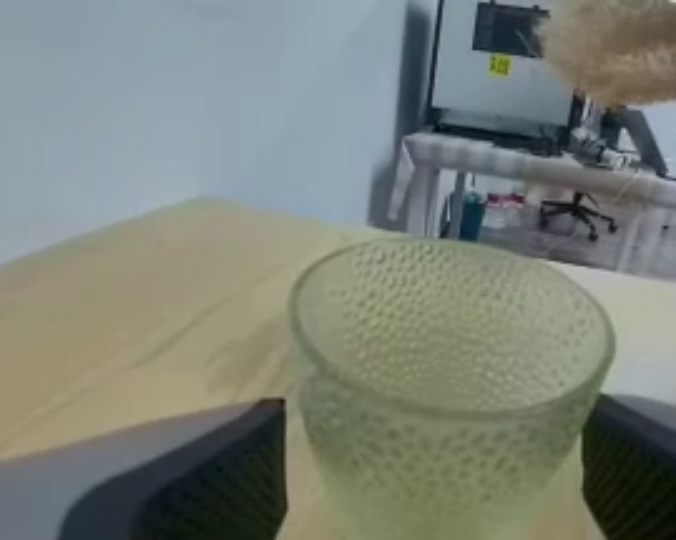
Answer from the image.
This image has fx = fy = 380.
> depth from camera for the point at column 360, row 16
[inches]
28.7 in.
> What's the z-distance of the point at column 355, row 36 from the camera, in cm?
Estimated at 73.8 cm.
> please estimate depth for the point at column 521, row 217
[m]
2.552 m or so.
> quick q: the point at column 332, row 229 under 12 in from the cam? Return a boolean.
False
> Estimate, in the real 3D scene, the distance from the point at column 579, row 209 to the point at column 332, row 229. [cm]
About 278.6 cm, straight-line.
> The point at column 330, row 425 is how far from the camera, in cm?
Estimated at 7.5 cm.
